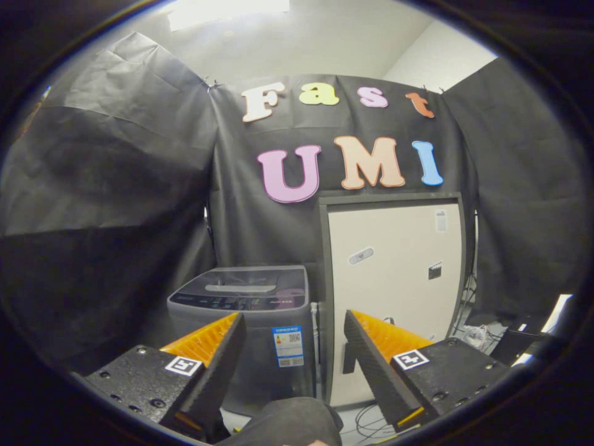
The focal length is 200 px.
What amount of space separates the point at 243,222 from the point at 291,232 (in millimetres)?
100

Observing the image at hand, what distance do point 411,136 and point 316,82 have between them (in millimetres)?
280

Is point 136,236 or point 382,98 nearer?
point 136,236

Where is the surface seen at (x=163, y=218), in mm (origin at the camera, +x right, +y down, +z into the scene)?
(-278, -14, 356)

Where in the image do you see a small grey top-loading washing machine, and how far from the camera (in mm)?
[253,328], 149 mm

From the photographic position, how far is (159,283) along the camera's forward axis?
0.336m

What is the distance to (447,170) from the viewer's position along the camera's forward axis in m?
0.366

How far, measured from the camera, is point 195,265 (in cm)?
37.7

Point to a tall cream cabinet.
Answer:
(396, 279)

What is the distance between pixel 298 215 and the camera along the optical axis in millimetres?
397

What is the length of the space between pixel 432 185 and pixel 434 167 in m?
0.051

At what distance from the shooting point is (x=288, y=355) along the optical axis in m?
0.152

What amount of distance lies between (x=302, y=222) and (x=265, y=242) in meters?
0.088

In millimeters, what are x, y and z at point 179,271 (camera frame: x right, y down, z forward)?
(-246, 113, 364)

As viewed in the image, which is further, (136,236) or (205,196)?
(205,196)

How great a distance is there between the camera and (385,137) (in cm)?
38.0

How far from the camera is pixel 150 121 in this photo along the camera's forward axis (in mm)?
322

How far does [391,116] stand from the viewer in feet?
1.242
